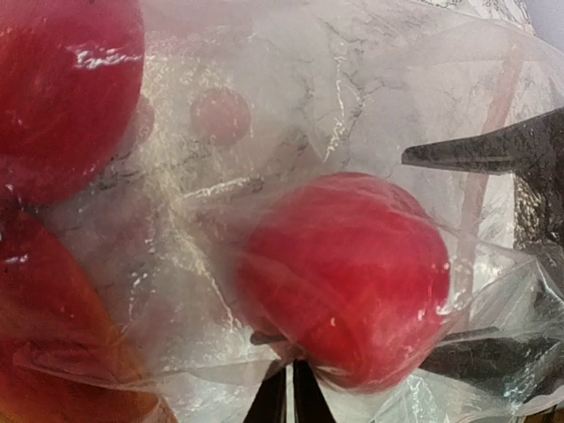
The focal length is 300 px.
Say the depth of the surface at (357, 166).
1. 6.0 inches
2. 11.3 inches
1. 6.0 inches
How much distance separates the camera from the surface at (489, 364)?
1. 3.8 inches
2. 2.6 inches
1. 3.8 inches
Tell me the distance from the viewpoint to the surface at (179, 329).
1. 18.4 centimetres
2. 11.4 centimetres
2. 11.4 centimetres
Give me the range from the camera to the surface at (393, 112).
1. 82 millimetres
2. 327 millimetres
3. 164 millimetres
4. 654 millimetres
3. 164 millimetres
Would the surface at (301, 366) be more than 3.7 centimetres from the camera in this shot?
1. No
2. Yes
2. Yes
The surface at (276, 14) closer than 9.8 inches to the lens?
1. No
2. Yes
2. Yes
